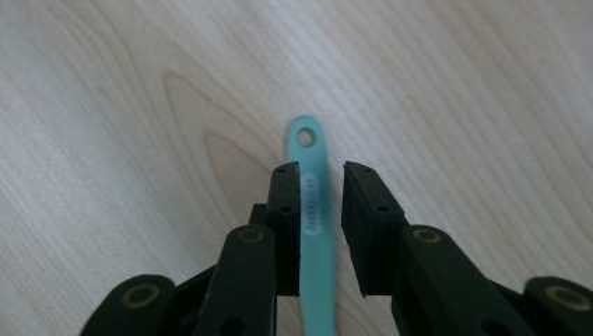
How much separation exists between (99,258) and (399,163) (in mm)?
132

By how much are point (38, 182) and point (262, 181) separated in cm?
9.0

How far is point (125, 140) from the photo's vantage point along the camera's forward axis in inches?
4.86

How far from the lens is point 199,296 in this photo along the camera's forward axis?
0.07 metres

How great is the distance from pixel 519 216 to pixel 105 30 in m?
0.19

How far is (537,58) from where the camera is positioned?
0.434 feet

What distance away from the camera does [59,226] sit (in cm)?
12.4

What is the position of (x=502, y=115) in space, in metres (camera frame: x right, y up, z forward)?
(0.091, 0.023, 0.133)

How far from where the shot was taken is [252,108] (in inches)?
4.97

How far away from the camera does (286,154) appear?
12.8 cm

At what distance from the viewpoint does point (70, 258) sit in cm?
12.5

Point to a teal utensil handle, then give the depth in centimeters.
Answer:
(316, 154), 12.8 centimeters

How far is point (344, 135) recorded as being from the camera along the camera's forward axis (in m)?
0.13

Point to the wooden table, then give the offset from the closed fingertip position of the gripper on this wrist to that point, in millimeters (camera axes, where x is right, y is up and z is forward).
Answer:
(453, 84), offset (59, 42, 18)

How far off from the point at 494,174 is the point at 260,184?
103 mm

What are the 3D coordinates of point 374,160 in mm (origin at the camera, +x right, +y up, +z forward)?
(34, 3, 131)
